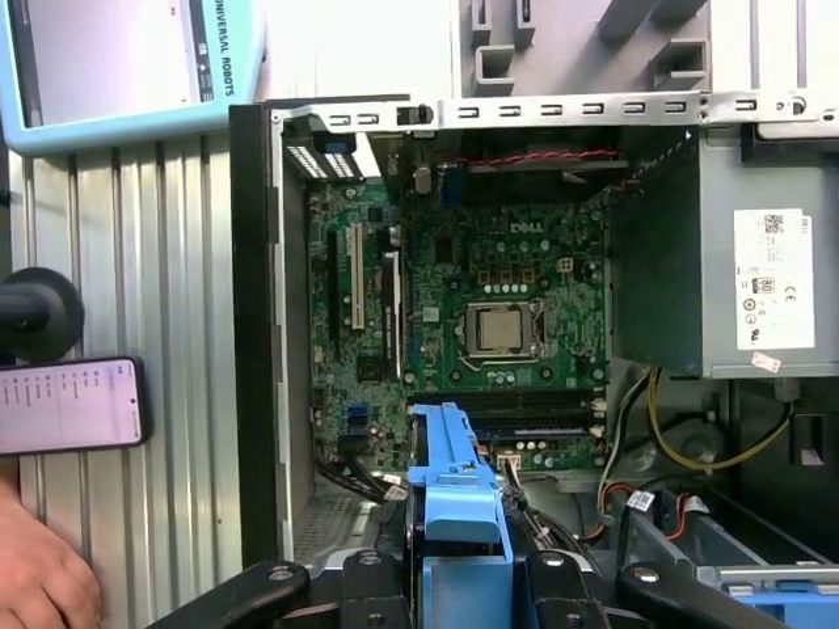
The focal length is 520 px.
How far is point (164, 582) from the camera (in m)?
0.459
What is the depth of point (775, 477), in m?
0.372
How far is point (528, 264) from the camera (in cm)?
42.9
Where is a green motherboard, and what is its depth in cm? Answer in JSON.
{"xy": [469, 307], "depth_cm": 42.7}
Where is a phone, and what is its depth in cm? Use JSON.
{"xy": [76, 405], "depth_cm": 44.6}
